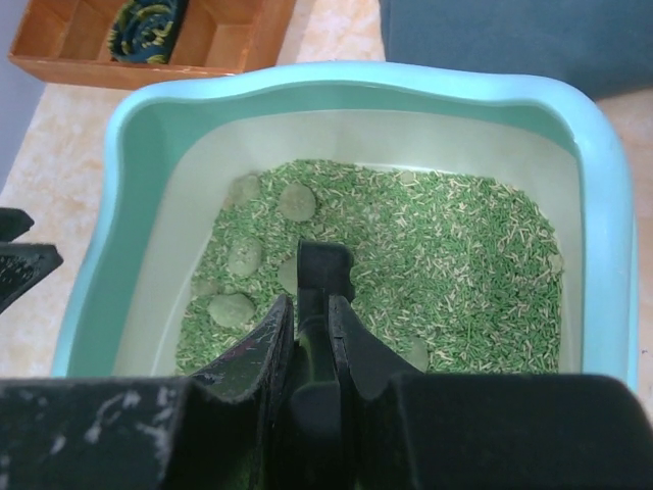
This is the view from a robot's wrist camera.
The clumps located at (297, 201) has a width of 3.3cm.
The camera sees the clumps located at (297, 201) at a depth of 34.7cm.
